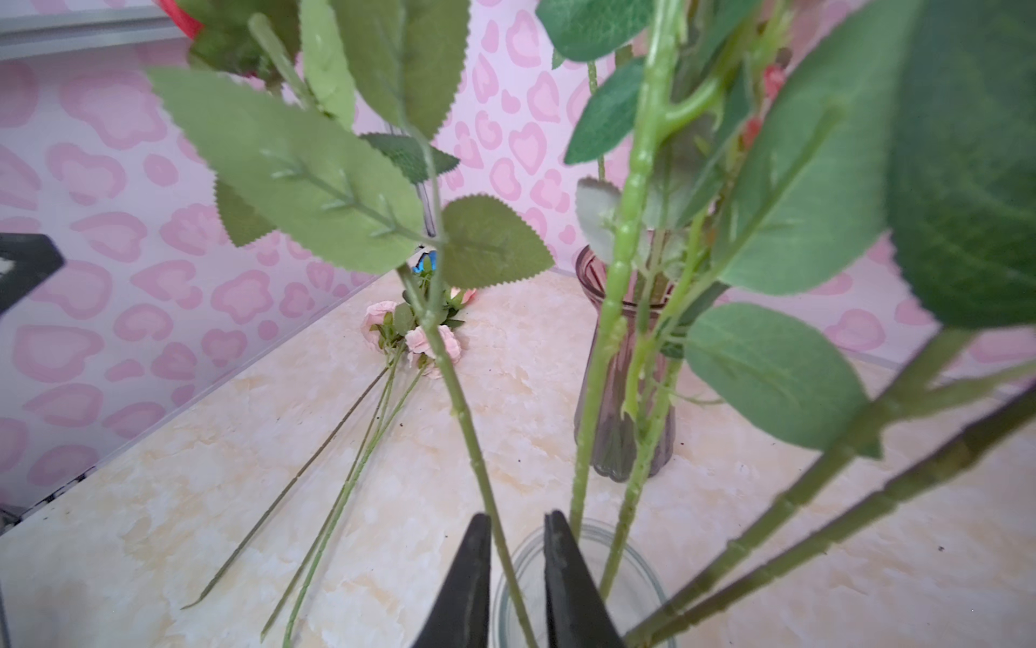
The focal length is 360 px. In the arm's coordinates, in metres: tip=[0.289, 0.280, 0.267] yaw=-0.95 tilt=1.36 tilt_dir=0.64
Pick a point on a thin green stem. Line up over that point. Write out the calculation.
Thin green stem: pixel (332, 435)
Spot straight below the gripper: below the picture
Error right in the picture ≈ -0.246 m
Error up in the picture ≈ 0.223 m
Picture right, in the arm's axes = (cos(yaw), sin(yaw)) = (cos(-0.95), sin(-0.95)) = (0.582, -0.813)
Picture up, in the arm's axes = (-sin(yaw), cos(yaw)) = (0.813, 0.582)
Move = error right · picture right + error up · picture up = -0.246 · (0.582, -0.813) + 0.223 · (0.813, 0.582) = (0.038, 0.330) m
New position = tip + move = (0.289, 0.280) + (0.038, 0.330) = (0.327, 0.610) m
Distance to move = √(0.038² + 0.330²) = 0.332 m
Already lined up (within 0.02 m)? 0.332 ≥ 0.02, so no
